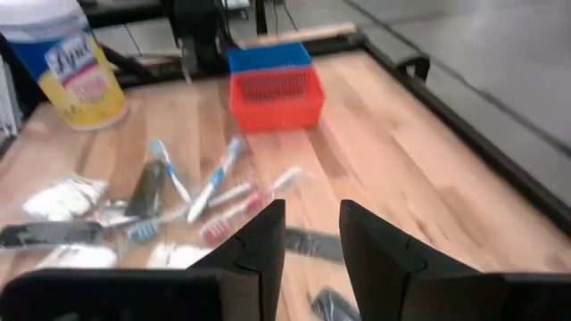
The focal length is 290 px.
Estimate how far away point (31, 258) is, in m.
0.340
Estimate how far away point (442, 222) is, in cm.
34.9
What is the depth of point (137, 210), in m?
0.375
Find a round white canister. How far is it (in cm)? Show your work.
Location: (70, 65)
Endpoints: (32, 77), (94, 36)
Apparent span = sqrt((94 - 32)^2 + (77 - 36)^2) = 74 px
Actual span ≈ 11.3 cm
Distance from the camera = focal length * actual span / apparent span = 290 * 11.3 / 74 = 44.3 cm
